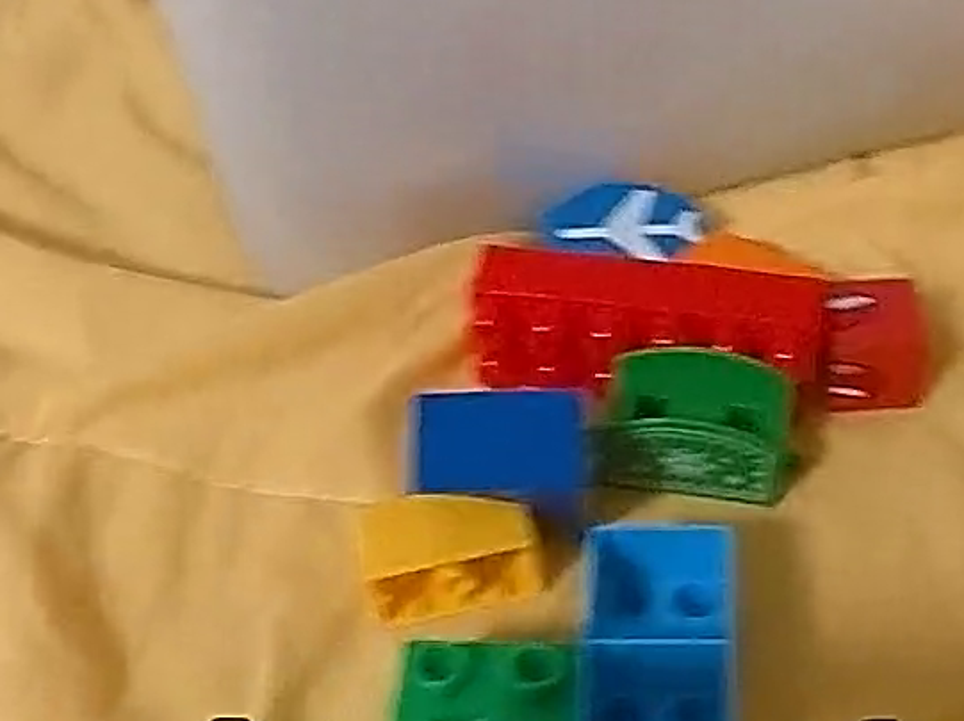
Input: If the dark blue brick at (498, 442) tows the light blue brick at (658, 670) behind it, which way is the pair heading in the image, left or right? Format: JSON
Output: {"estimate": "left"}
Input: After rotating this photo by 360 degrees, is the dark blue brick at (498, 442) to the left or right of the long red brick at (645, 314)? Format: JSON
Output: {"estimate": "left"}
